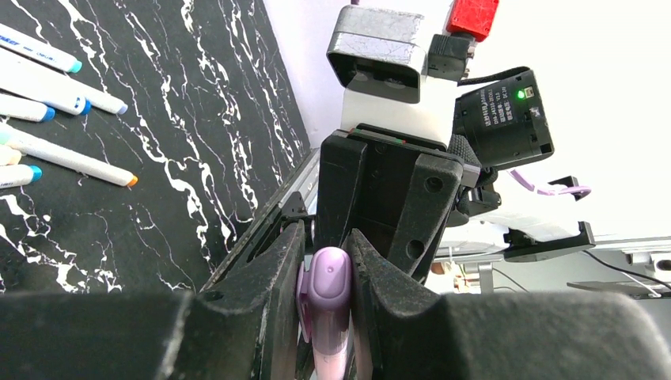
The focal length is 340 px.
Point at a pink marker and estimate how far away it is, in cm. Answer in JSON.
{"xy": [322, 286], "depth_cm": 10.6}
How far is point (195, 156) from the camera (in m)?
0.38
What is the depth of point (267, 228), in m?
0.50
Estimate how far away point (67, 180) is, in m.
0.25
